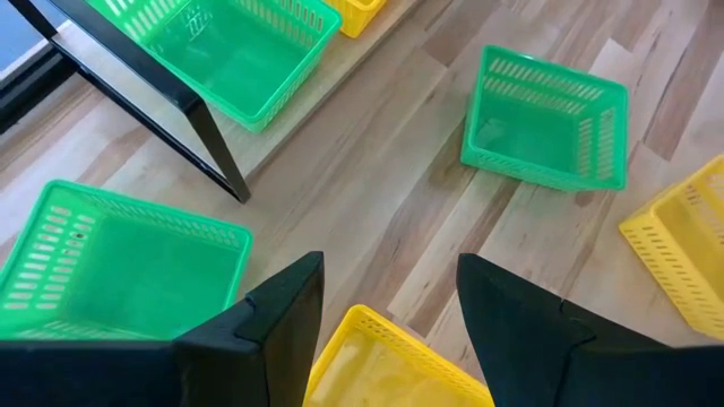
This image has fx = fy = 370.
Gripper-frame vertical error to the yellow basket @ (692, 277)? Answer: 11.6 centimetres down
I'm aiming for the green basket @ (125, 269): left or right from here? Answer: left
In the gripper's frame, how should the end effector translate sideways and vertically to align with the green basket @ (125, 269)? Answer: 21.2 centimetres left; 9.8 centimetres down
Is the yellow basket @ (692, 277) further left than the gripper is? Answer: no
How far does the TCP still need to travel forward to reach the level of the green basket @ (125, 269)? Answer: 17.1 centimetres
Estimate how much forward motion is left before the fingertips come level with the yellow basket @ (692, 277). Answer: 19.0 centimetres
